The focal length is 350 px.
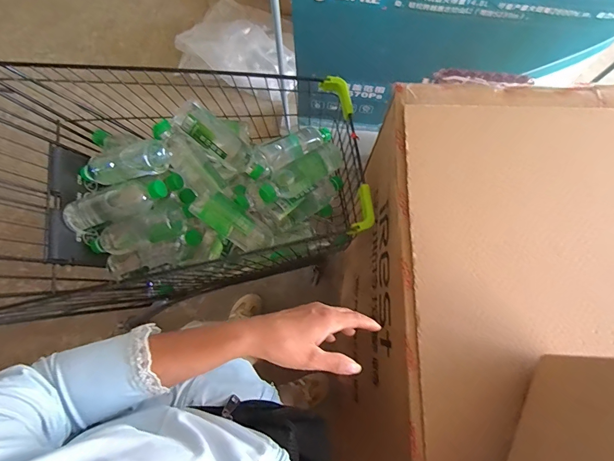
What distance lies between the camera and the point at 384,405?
63.1 cm

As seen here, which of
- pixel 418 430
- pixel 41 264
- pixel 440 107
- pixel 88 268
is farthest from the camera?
pixel 88 268

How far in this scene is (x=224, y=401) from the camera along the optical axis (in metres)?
0.423

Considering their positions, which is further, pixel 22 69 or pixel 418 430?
pixel 22 69

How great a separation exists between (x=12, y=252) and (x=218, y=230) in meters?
0.332

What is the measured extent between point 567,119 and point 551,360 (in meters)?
0.383

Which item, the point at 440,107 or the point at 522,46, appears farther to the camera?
the point at 522,46

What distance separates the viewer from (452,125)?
56.8 cm

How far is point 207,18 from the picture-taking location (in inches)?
59.23

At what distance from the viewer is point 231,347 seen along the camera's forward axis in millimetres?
344

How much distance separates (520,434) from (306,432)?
27.3 cm

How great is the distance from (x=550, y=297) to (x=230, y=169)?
0.650 m

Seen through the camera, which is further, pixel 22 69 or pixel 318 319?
pixel 22 69

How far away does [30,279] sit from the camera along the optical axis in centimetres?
61.7

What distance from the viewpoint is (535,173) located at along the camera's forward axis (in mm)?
566

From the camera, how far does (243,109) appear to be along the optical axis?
0.750 metres

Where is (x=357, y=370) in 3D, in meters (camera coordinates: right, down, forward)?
(0.054, 0.147, 0.381)

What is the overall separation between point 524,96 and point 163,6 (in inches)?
64.45

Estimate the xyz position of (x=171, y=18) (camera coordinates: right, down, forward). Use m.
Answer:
(-0.605, -0.955, 1.566)

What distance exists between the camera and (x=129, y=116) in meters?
0.766

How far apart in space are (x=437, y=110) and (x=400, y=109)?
0.061m

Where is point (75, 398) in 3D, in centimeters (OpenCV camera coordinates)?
(-20.4, 14.7, 33.0)

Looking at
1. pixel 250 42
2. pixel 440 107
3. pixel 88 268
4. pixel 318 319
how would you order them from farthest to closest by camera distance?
1. pixel 250 42
2. pixel 88 268
3. pixel 440 107
4. pixel 318 319
